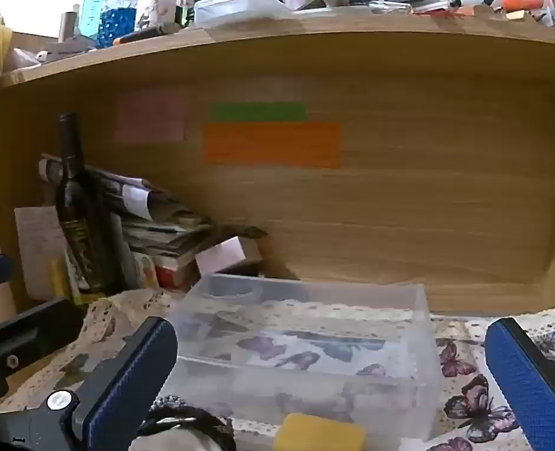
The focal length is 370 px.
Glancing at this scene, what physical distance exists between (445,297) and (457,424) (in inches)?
9.94

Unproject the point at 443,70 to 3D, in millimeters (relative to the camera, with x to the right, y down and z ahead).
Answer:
(197, -191, 387)

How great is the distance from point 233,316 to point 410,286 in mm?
226

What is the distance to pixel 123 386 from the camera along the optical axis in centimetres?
7.7

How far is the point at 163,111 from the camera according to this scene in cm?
54.1

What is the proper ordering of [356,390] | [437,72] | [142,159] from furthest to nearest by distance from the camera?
1. [142,159]
2. [437,72]
3. [356,390]

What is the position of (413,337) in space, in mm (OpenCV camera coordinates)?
(150, 127, 378)

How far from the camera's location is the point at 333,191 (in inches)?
19.66

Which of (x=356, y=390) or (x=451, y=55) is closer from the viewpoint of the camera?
(x=356, y=390)

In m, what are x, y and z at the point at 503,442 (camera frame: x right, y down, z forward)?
(0.184, 0.189, 0.228)

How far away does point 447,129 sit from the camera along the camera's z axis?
1.412ft

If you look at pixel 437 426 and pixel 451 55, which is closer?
pixel 437 426

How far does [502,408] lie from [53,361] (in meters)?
0.488

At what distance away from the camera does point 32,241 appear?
0.465 meters

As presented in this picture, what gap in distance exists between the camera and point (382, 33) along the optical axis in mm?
243

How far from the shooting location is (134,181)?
44.1 cm

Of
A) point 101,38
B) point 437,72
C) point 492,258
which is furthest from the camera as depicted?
point 492,258

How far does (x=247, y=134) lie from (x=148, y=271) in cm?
23.6

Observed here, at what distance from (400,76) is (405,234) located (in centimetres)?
21.6

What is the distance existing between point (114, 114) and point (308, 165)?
350mm

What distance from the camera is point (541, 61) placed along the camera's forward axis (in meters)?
0.260

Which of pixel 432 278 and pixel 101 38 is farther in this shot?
pixel 432 278

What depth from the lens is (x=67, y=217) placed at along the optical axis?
40.5 centimetres
